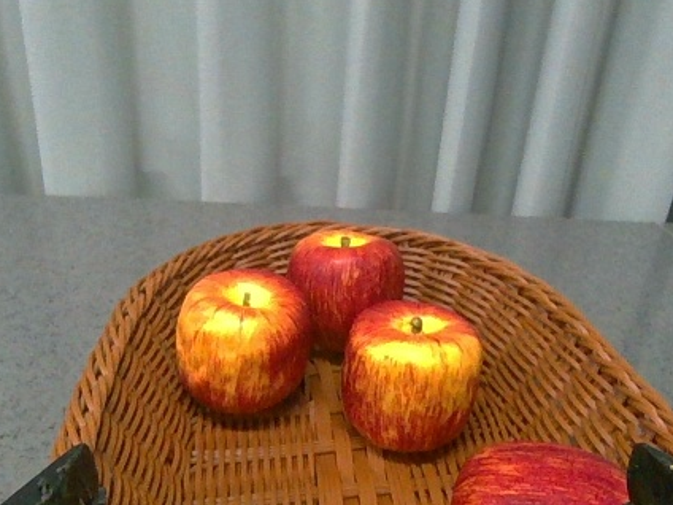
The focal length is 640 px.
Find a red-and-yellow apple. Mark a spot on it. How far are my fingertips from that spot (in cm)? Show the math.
Where the fingertips would meet: at (350, 454), depth: about 10.2 cm
Red-and-yellow apple: at (243, 327), depth: about 29.3 cm
Forward = object depth - fingertip depth = 29.3 - 10.2 = 19.1 cm
Right of the fingertips: about -3.3 cm
Down from the fingertips: about -1.8 cm
Total distance = sqrt(forward^2 + right^2 + down^2) = sqrt(19.1^2 + (-3.3)^2 + (-1.8)^2) = 19.5 cm
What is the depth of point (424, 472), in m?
0.30
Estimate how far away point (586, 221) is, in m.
0.64
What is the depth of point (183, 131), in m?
0.65
